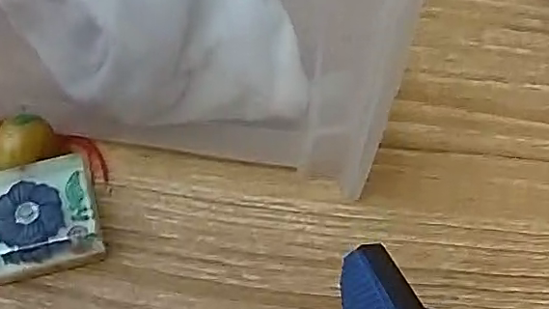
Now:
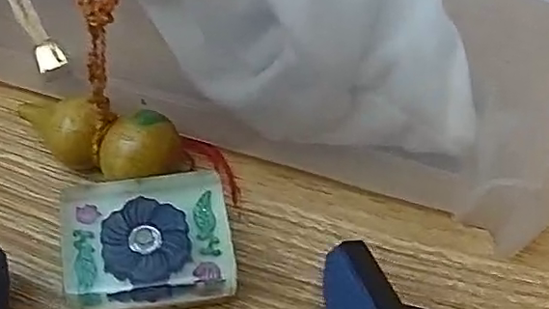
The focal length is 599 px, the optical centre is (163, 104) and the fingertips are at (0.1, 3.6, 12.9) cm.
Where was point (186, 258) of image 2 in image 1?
[60, 223]
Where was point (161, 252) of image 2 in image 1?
[39, 221]
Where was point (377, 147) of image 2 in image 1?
[220, 120]
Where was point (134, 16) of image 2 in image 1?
[14, 42]
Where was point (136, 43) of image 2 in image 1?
[18, 64]
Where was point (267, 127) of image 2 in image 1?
[123, 115]
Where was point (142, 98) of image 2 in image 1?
[23, 106]
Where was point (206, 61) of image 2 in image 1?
[67, 69]
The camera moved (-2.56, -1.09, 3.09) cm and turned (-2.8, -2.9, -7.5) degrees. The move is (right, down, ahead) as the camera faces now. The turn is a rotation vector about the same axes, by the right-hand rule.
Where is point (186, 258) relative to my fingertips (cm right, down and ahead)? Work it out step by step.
In image 1: (60, 223)
Lens distortion: small
Without the rotation = (60, 223) rotated by (2.8, 2.9, 7.5) degrees = (79, 180)
Disparity in x = 79 − 186 = -107 px
Pixels from centre = 79 − 163 = -84 px
Depth = (focal length × move right − pixels from centre × move ahead) ÷ disparity = (599 × (-2.56) − (-84) × 3.09) ÷ (-107) = (-1533.44 − (-259.56)) ÷ (-107) = -1273.88 ÷ (-107) = 11.9 cm
Right of the camera = (x − centre x) × depth ÷ focal length = (186 − 163) × 11.9 ÷ 599 = 0.5 cm
Down from the camera = (y − centre y) × depth ÷ focal length = (258 − 104) × 11.9 ÷ 599 = 3.1 cm
From the fingertips = (right, down, depth) − fingertips = (0.5, 3.1, 11.9) − (0.1, 3.6, 12.9) = (0.4, -0.5, -1.0) cm
Is that point where the fingertips would close? yes
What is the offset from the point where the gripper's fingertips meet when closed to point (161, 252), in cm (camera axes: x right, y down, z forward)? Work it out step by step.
In image 1: (39, 221)
Lens distortion: small
Without the rotation = (39, 221) rotated by (2.8, 2.9, 7.5) degrees = (59, 175)
Disparity in x = 59 − 161 = -102 px
Pixels from centre = 59 − 163 = -104 px
Depth = (focal length × move right − pixels from centre × move ahead) ÷ disparity = (599 × (-2.56) − (-104) × 3.09) ÷ (-102) = (-1533.44 − (-321.36)) ÷ (-102) = -1212.08 ÷ (-102) = 11.9 cm
Right of the camera = (x − centre x) × depth ÷ focal length = (161 − 163) × 11.9 ÷ 599 = 0.0 cm
Down from the camera = (y − centre y) × depth ÷ focal length = (252 − 104) × 11.9 ÷ 599 = 2.9 cm
From the fingertips = (right, down, depth) − fingertips = (0.0, 2.9, 11.9) − (0.1, 3.6, 12.9) = (-0.1, -0.7, -1.0) cm
Is that point where the fingertips would close? yes
